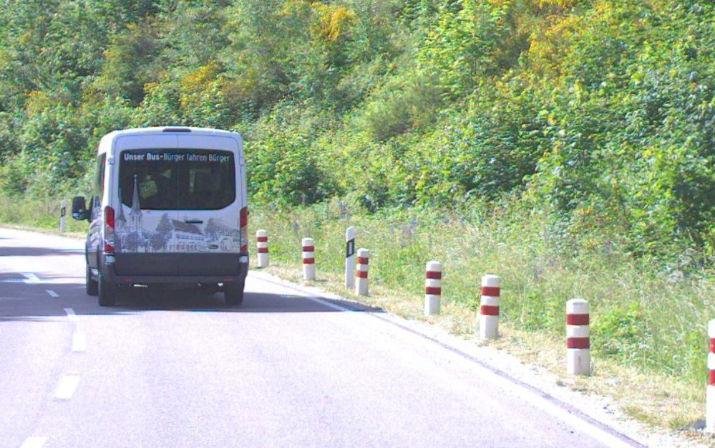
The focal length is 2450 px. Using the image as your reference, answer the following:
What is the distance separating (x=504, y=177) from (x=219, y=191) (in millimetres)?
15915

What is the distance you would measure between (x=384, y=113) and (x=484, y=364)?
5290 cm

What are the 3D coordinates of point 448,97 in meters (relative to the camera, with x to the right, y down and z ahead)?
(2.54, -3.50, 68.71)

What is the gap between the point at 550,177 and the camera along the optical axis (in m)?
46.2

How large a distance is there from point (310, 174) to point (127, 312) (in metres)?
30.3

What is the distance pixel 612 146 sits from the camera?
39.1 metres

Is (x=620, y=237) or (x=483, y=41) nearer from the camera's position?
(x=620, y=237)

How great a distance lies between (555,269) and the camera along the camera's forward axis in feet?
105

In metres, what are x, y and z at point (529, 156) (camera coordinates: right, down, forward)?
(3.34, -1.29, 47.47)

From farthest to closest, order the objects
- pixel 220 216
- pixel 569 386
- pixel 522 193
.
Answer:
pixel 522 193
pixel 220 216
pixel 569 386

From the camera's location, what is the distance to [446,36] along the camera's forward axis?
73.9m

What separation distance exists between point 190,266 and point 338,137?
4288cm

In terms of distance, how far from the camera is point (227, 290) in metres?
33.8

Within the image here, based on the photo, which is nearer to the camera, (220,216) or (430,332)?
(430,332)

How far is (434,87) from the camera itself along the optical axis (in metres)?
69.4

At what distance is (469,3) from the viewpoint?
74.5 m

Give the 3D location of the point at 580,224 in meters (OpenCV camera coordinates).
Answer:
(3.48, 0.02, 38.25)

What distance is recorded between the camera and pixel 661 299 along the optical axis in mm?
26919

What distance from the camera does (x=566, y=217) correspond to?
121 ft

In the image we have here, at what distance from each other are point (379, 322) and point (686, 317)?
169 inches

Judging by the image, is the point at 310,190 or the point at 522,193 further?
the point at 310,190

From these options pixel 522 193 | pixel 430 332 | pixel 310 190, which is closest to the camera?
pixel 430 332

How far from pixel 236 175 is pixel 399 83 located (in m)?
45.8
